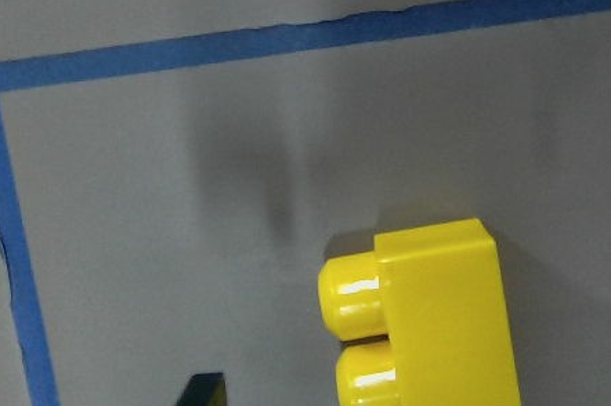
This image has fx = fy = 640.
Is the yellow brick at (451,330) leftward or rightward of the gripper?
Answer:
Right
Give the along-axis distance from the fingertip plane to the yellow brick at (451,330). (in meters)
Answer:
0.037 meters
